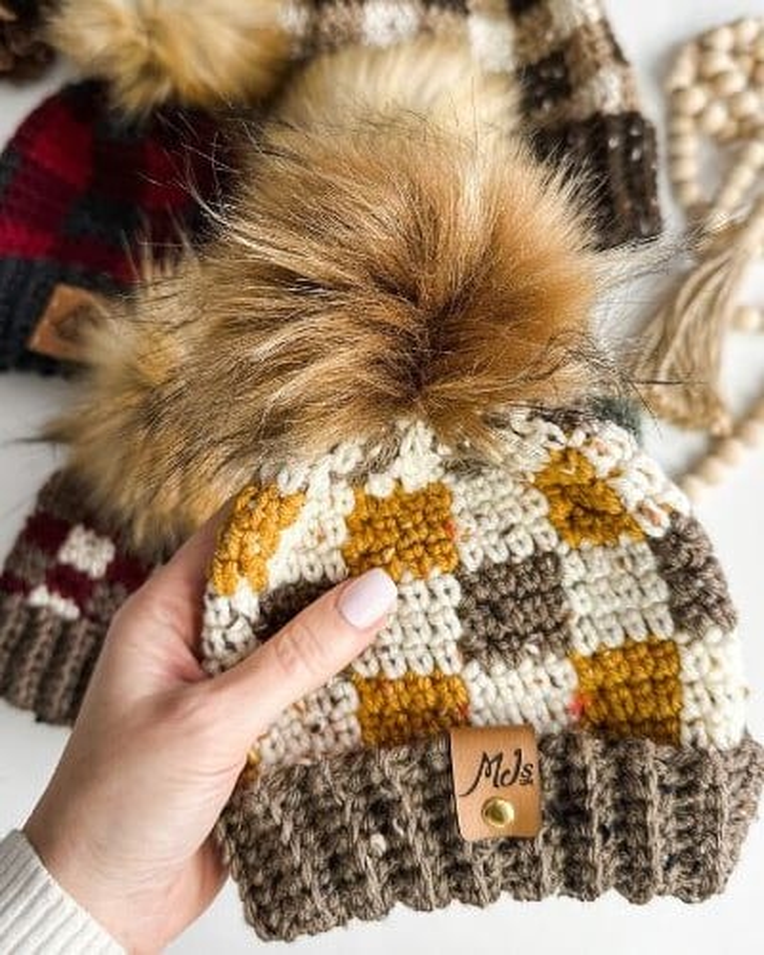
Width-wise, the leather tag located at x=495, y=782 comes in at 2.9 cm.
The camera is separated from the leather tag located at x=495, y=782 by 55.6 cm.
